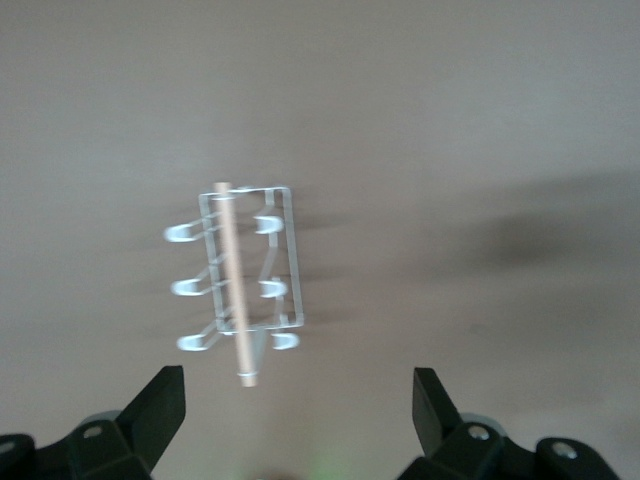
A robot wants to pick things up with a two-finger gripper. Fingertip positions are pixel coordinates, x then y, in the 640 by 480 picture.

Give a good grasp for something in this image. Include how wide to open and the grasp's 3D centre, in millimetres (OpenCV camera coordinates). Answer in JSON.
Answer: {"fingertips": [[269, 206], [272, 238]], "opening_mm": 41, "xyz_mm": [-66, -28, 489]}

